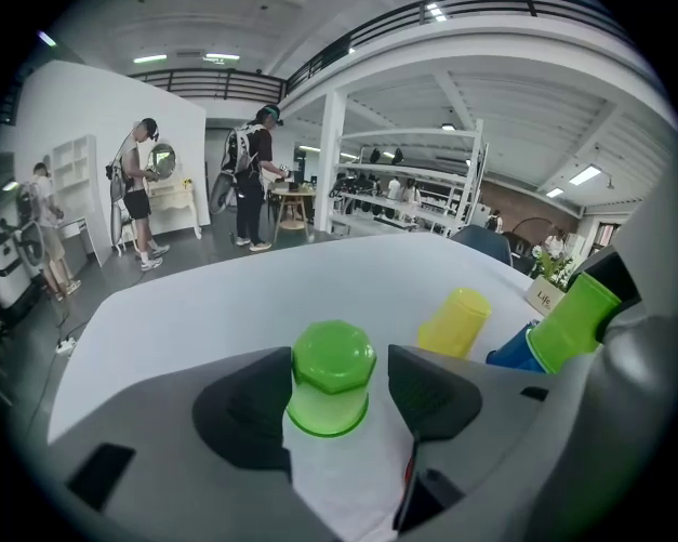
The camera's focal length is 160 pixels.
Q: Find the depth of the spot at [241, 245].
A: The camera is 200.9 cm from the spot at [241, 245].
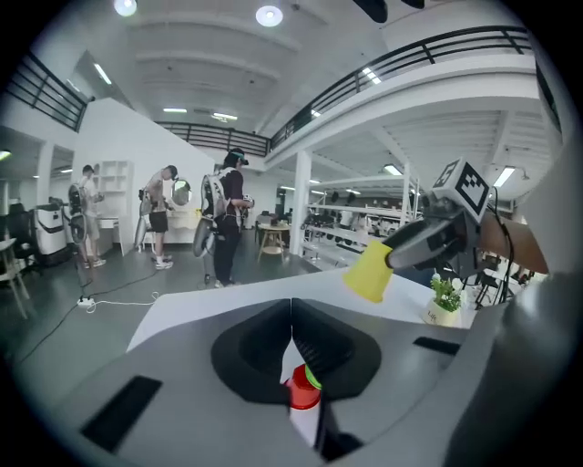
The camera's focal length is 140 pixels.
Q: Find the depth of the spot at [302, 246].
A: The camera is 321.2 cm from the spot at [302, 246].
